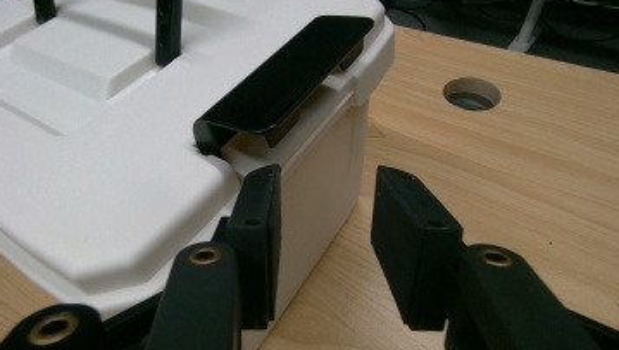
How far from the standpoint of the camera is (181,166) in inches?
4.48

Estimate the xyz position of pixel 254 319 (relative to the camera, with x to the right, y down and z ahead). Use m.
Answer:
(-0.012, 0.031, 0.078)

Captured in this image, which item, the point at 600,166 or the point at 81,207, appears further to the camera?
the point at 600,166

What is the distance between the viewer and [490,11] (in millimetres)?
1639

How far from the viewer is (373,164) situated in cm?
30.0

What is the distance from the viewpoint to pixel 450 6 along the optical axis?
1.69 meters

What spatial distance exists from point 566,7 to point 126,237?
2.02 metres

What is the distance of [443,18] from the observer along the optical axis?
1639 millimetres

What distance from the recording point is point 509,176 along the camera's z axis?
0.922 ft

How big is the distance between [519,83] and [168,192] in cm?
34.7

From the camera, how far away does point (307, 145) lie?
0.14 meters

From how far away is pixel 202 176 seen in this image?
0.11 meters

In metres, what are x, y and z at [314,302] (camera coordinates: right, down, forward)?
(0.003, 0.079, 0.229)

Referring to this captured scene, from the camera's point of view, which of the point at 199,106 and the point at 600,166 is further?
the point at 600,166

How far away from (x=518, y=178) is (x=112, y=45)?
27.4 cm

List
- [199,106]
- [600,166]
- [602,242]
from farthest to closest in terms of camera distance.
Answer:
[600,166] > [602,242] > [199,106]

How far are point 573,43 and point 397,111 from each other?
1.50m

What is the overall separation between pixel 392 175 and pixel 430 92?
280 millimetres

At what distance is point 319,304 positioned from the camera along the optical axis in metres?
0.23

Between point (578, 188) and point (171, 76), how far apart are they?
0.912 feet

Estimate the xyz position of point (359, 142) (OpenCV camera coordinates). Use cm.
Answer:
(2.8, -1.8, 21.4)

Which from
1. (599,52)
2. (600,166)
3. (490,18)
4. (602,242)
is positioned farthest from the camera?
(490,18)

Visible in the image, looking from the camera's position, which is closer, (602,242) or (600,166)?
(602,242)
